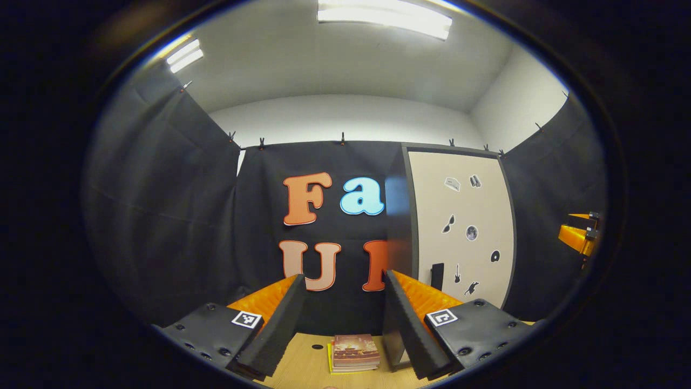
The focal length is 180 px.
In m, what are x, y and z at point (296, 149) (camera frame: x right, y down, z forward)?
(-0.288, -0.312, 0.979)

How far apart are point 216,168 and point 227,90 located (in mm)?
1827

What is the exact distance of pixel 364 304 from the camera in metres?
0.673

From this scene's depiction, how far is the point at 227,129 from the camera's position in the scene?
1.638 meters

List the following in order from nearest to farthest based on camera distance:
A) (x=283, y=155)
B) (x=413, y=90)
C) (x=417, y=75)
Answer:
(x=283, y=155), (x=417, y=75), (x=413, y=90)

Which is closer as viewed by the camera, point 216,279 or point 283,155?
point 216,279

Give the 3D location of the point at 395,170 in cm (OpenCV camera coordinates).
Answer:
(17.2, -9.2, 55.9)

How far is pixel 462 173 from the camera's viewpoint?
0.406 metres

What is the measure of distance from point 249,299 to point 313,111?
2050 millimetres

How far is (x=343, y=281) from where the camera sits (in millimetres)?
704

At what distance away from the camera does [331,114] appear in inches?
68.74

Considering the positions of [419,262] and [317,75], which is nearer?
[419,262]

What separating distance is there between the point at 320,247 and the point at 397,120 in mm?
1747

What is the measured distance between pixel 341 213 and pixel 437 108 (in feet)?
6.872

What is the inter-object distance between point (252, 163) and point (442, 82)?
2140 mm

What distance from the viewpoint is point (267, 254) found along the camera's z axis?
77.5cm

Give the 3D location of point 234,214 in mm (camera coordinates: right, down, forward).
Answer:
(-574, 118, 765)

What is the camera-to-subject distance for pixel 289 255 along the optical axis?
0.748 meters

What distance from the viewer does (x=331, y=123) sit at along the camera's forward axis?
67.55 inches

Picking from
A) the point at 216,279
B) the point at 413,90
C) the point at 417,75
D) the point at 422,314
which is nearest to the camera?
the point at 422,314

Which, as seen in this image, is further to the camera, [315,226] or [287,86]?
[287,86]

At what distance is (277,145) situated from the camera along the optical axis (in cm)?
99.3

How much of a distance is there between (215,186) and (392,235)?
33.90 inches
